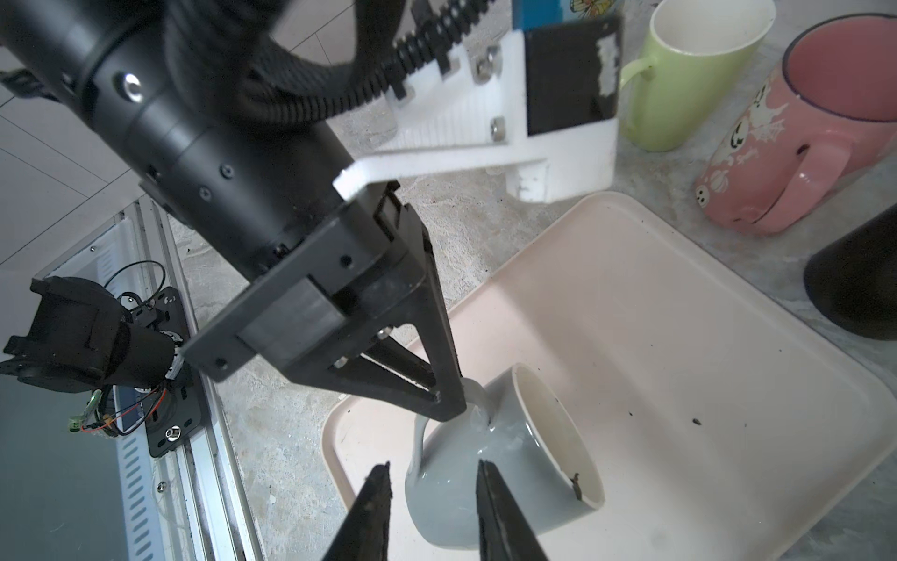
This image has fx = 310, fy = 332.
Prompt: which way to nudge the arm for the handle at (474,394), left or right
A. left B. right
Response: B

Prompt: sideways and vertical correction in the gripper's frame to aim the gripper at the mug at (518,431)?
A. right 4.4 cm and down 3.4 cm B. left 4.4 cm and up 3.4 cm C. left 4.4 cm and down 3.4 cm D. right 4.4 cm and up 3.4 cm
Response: A

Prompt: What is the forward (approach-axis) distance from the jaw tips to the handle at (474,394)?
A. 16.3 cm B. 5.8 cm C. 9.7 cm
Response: B

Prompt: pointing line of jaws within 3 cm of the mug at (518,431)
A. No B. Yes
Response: A

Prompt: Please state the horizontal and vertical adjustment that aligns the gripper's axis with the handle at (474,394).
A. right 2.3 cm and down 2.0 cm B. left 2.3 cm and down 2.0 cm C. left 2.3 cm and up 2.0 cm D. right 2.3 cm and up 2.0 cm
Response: A

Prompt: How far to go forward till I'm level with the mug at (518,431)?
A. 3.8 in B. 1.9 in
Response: B

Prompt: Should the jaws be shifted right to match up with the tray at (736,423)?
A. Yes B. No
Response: A

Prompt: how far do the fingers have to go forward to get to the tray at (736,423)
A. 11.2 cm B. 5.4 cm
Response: A

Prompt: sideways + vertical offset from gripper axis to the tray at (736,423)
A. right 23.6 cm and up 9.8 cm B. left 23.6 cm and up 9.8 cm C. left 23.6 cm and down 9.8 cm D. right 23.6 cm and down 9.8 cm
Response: D

